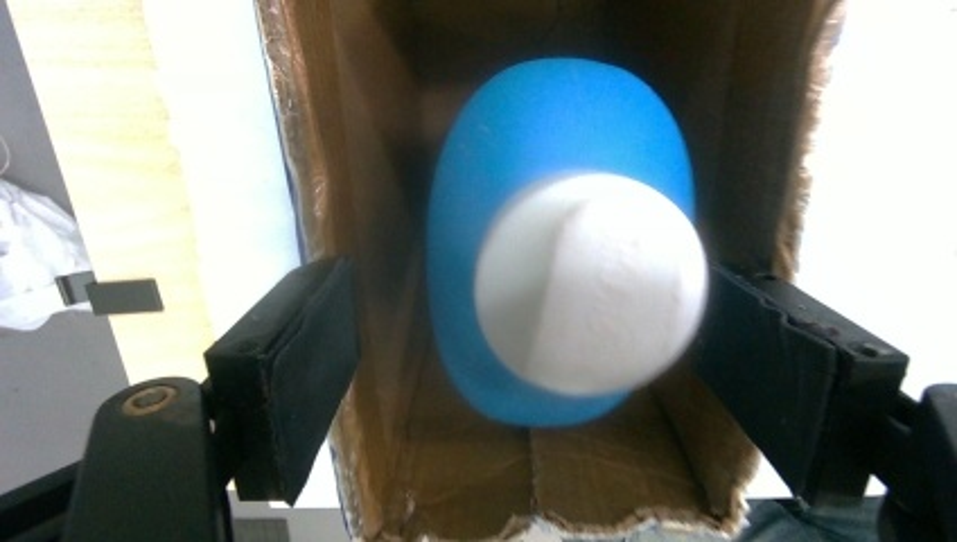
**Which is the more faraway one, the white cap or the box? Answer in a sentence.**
Measured from the camera, the farther of the white cap and the box is the box.

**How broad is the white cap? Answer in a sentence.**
Edge to edge, the white cap spans 31 millimetres.

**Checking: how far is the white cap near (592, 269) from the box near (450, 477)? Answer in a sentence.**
Measured in 3D, the distance from the white cap near (592, 269) to the box near (450, 477) is 102 millimetres.

